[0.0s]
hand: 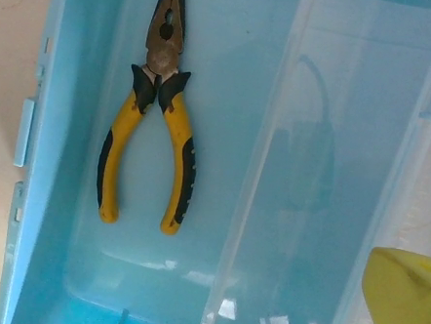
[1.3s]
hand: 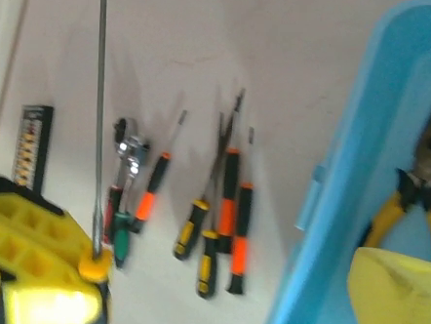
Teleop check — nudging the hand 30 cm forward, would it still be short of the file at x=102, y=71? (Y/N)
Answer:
Y.
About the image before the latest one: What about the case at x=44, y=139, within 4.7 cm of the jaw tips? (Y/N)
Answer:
N.
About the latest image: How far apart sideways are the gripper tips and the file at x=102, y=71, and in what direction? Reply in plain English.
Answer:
Roughly 9.4 cm left for the file at x=102, y=71.
